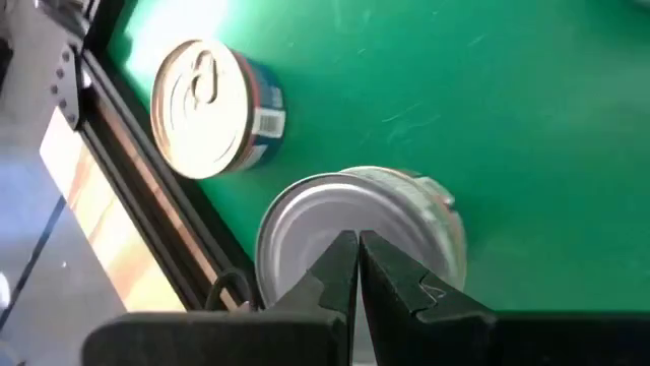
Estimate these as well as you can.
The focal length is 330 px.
Query: Would you mind estimating how wide the tin at (x=217, y=103) is?
a: 14.7 cm
b: 5.4 cm
c: 8.9 cm
d: 3.2 cm
Result: c
Query: Depth reading at the tin at (x=217, y=103)?
a: 27.8 cm
b: 40.1 cm
c: 19.3 cm
Result: c
